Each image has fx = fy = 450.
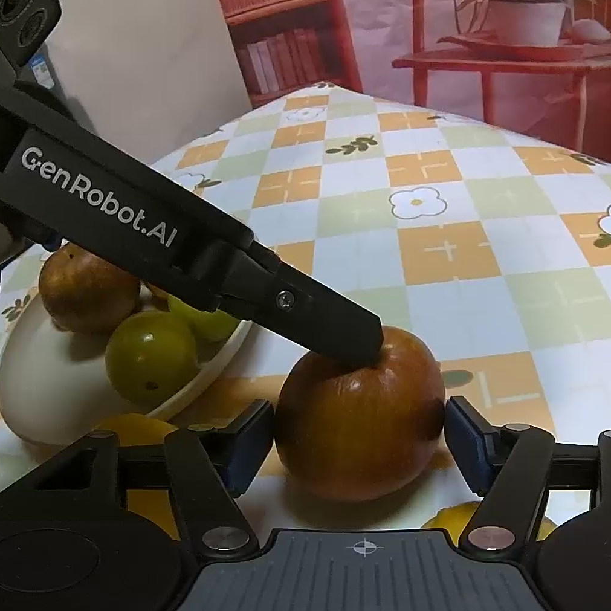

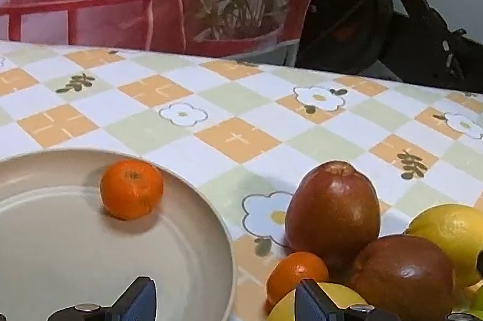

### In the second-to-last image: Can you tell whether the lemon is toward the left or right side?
right

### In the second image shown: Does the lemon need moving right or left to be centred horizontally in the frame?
left

